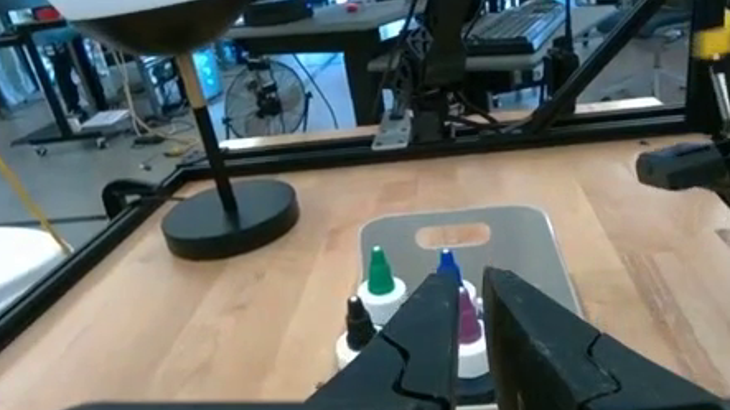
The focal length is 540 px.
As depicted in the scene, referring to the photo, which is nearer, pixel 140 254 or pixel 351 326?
pixel 351 326

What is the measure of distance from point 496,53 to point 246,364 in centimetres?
77.3

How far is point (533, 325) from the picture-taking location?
7.7 cm

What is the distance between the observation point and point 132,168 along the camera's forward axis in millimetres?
3574

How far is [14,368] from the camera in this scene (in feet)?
1.568

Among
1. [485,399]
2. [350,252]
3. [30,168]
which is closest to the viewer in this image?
[485,399]

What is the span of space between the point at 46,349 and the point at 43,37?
436.6cm

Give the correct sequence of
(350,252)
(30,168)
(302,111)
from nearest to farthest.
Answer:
(350,252)
(302,111)
(30,168)

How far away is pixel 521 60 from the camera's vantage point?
0.949 m

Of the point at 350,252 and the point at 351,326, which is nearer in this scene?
the point at 351,326

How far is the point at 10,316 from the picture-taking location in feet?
1.718

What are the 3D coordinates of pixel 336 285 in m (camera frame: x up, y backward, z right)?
(-0.075, -0.507, -0.025)

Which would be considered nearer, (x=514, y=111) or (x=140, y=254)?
(x=140, y=254)

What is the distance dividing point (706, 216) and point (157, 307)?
543 mm

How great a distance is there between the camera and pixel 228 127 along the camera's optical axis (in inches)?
134.34

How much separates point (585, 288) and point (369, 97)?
851mm

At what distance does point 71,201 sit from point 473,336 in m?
3.426

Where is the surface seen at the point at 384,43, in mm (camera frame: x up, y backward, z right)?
(350, -1148, 45)

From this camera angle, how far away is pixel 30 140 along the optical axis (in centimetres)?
441.3

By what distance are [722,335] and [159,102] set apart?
487.0 centimetres

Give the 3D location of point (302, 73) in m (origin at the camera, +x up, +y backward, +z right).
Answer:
(0.847, -3.455, -0.393)

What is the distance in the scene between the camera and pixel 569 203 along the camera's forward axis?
0.576 m

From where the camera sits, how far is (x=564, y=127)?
0.738 m
